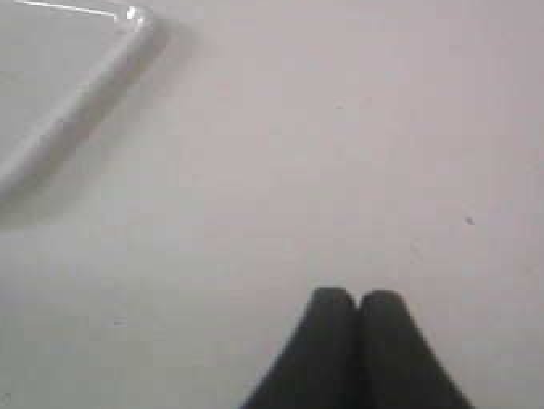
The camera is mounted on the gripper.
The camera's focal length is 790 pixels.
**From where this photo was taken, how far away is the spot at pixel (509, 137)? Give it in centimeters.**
40.5 centimeters

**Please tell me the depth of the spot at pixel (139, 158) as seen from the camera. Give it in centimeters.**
39.0 centimeters

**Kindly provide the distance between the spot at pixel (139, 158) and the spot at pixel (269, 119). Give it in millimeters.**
70 millimeters

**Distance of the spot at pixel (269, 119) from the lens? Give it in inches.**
16.3 inches

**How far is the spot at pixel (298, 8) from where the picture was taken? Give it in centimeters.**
50.2 centimeters

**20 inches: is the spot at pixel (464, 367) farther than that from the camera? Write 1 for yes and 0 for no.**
0

